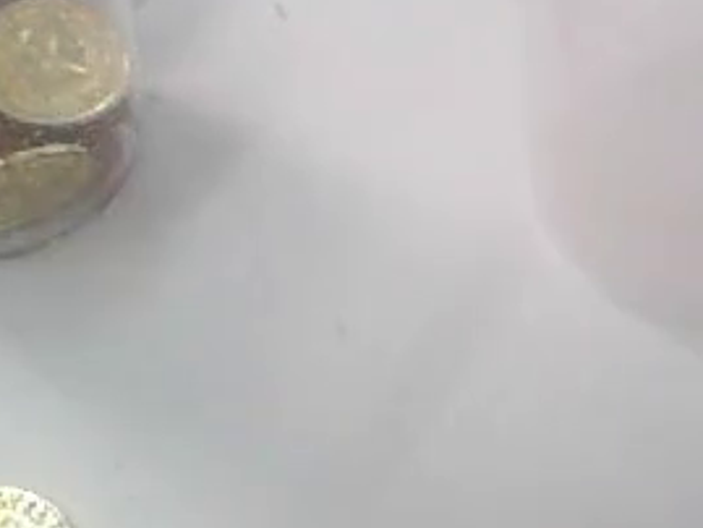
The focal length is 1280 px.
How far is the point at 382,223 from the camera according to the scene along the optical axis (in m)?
0.292

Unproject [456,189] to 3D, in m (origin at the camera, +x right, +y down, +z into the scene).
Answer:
(0.024, -0.017, 0.296)

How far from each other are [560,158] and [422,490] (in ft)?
0.297

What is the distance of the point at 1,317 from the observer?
0.942 ft

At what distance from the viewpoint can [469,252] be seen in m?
0.284

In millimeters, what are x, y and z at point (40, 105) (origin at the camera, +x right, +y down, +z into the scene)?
(-67, -34, 277)

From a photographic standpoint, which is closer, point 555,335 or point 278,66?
point 555,335

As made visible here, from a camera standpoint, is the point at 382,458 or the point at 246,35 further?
the point at 246,35

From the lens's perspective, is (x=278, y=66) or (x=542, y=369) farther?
(x=278, y=66)

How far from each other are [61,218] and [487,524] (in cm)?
12.2

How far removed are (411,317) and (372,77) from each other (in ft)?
0.249

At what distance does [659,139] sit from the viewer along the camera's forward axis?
297 millimetres

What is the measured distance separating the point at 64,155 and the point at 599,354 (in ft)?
0.410

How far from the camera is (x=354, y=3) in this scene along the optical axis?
0.341 meters

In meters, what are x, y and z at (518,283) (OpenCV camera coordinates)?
(0.036, 0.004, 0.277)

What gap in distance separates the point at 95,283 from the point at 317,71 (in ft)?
0.264

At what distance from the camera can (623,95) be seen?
0.307m

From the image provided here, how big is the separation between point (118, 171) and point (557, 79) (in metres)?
0.109

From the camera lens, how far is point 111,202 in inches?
12.04

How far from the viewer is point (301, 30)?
0.336 meters

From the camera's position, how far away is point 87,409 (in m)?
0.269
